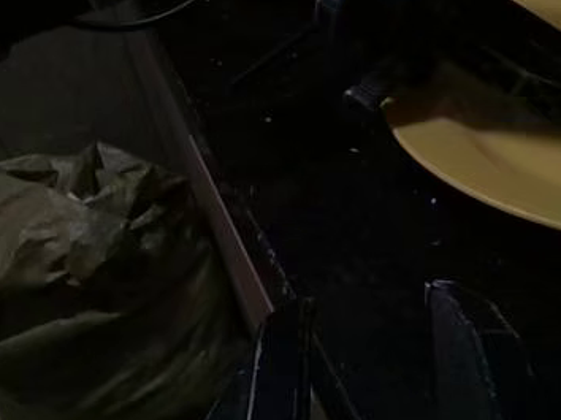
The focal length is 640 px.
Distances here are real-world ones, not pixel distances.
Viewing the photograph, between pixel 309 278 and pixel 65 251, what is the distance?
0.808m

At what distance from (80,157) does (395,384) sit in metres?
1.013

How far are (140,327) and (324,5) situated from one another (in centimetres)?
88.4

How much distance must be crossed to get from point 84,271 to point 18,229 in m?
0.125

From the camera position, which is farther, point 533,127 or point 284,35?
point 284,35

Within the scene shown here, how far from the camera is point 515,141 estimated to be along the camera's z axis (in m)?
0.239

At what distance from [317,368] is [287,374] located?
106 millimetres

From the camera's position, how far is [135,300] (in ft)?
3.349

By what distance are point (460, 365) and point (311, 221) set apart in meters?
0.154

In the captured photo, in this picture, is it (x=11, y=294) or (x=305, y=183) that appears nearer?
(x=305, y=183)

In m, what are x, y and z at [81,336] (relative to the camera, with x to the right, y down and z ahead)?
(-0.311, 0.197, 1.013)

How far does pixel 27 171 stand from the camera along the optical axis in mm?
1089

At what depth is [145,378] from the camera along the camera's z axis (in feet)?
3.541

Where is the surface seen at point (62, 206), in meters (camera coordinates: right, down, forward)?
(-0.335, -0.006, 1.000)

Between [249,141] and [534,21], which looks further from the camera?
[249,141]

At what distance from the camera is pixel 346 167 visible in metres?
0.262

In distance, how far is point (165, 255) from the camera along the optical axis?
1.040 m

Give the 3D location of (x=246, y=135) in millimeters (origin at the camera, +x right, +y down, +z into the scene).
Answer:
(-16, -36, 302)

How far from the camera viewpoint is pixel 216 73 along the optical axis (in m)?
0.363

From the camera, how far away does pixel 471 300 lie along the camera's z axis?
0.094 meters

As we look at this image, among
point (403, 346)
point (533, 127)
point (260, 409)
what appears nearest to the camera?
point (260, 409)

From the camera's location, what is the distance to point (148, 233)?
1.026 meters

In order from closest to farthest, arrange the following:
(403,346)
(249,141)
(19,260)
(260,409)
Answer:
1. (260,409)
2. (403,346)
3. (249,141)
4. (19,260)
